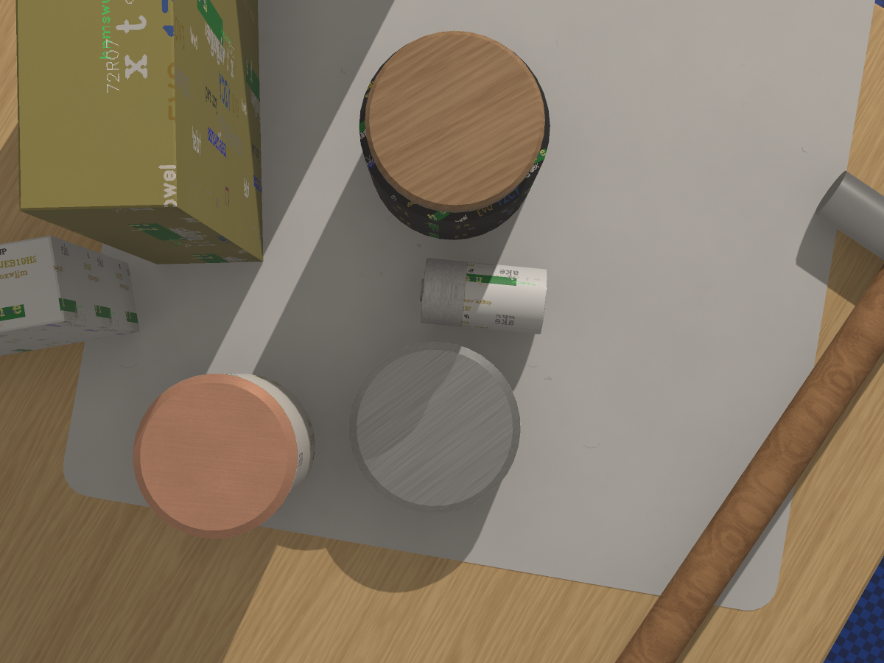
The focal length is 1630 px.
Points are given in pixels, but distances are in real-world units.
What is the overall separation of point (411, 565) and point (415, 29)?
27.6 centimetres

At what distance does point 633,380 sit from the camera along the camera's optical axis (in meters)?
0.839

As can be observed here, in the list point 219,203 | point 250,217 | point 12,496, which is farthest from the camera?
point 12,496

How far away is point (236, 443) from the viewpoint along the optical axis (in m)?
0.728

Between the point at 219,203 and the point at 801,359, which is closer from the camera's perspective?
the point at 219,203

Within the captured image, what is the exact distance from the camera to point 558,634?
0.836 m

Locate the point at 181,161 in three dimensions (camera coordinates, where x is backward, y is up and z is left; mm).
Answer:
(-579, 60, 92)

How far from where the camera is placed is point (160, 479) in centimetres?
72.8

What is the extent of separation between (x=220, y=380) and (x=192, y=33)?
178 mm

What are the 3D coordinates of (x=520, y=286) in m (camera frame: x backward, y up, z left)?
(-0.808, 0.022, -0.039)

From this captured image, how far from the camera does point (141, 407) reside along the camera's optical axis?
839mm

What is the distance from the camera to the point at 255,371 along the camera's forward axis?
83.9cm

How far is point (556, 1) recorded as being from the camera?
845 mm

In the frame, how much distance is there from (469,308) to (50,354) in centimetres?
21.9

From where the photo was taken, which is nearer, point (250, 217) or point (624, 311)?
point (250, 217)

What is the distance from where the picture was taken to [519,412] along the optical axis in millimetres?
839

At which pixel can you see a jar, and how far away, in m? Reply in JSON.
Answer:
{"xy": [454, 133], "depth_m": 0.718}

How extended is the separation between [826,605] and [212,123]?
407mm
